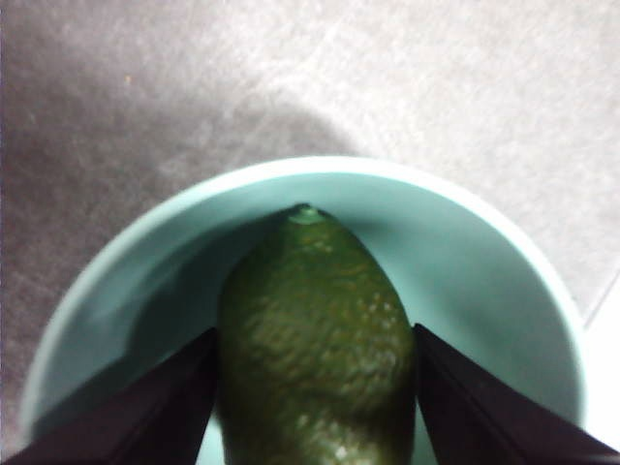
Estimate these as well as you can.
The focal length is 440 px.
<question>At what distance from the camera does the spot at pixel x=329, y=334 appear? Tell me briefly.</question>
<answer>Around 8.7 cm.</answer>
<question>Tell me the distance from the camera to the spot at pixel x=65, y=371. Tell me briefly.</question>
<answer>Approximately 8.4 cm.</answer>
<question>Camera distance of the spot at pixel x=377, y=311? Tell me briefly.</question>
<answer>Roughly 9.3 cm from the viewpoint.</answer>
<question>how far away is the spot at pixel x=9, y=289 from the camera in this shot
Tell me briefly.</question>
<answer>It's about 13.0 cm away.</answer>
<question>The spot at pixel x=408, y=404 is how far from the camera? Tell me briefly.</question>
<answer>Looks like 9.5 cm.</answer>
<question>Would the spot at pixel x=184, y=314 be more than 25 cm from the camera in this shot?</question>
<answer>No.</answer>
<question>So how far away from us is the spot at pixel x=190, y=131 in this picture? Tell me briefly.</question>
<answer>13.9 cm from the camera.</answer>
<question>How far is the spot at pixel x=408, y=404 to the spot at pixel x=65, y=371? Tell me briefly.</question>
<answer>Just about 6.9 cm.</answer>
